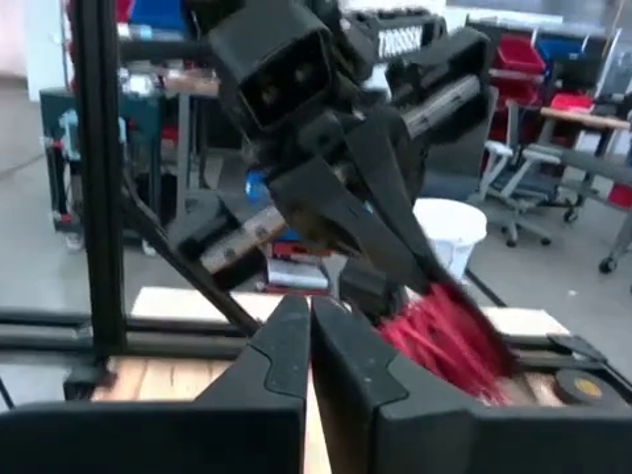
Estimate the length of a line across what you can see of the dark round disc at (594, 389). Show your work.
Actual size ≈ 8.6 cm
Opposite edges: (555, 385), (618, 392)
Size in the image = √((618 − 555)² + (392 − 385)²) = 63 px
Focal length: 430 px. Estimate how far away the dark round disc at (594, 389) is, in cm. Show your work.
Distance = focal length × actual size / size in the image = 430 × 8.6 / 63 = 58.7 cm
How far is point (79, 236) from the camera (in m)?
2.474
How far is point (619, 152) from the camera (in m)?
3.205
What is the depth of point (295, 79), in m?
0.196
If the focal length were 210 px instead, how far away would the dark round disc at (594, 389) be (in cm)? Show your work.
Distance = focal length × actual size / size in the image = 210 × 8.6 / 63 = 28.7 cm
